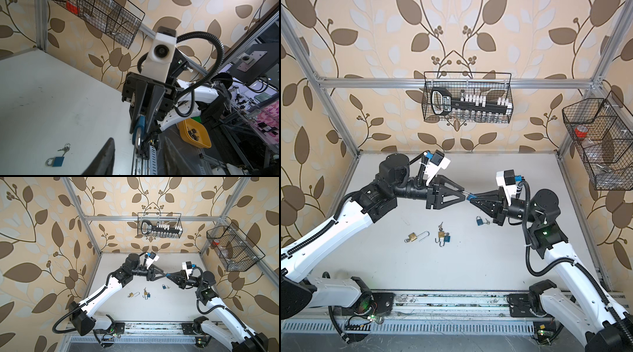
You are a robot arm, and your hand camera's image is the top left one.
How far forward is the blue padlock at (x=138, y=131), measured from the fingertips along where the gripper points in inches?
0.5 inches.

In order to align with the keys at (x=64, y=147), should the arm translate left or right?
Left.

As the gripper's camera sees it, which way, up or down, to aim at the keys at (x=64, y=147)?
Down.

